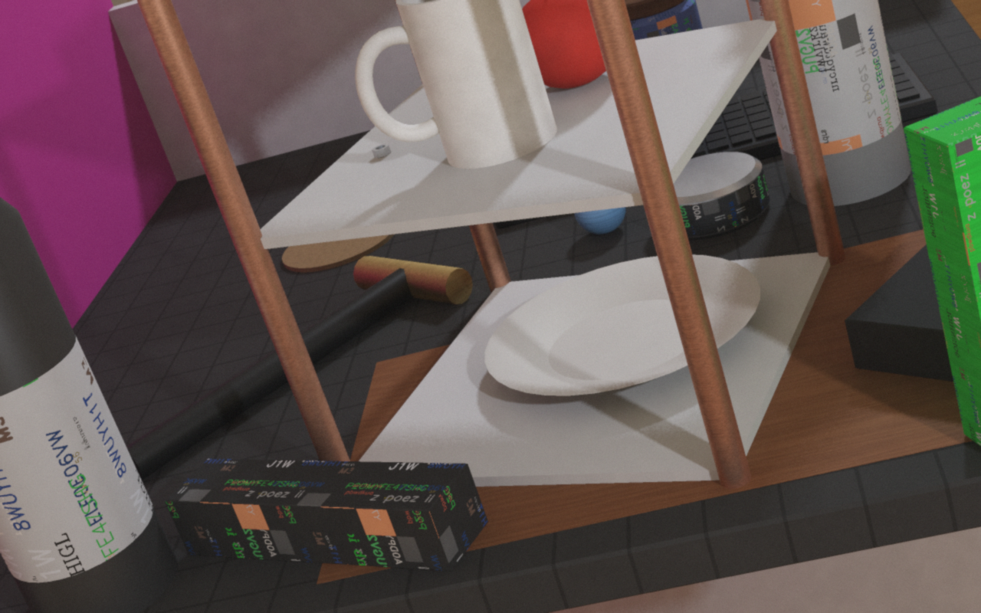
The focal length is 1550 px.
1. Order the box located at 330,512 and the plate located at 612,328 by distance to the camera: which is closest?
The box.
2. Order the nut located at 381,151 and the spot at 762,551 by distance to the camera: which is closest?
The spot at 762,551.
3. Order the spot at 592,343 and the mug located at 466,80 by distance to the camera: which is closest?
The mug located at 466,80.
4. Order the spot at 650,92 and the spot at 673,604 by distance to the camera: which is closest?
The spot at 650,92.
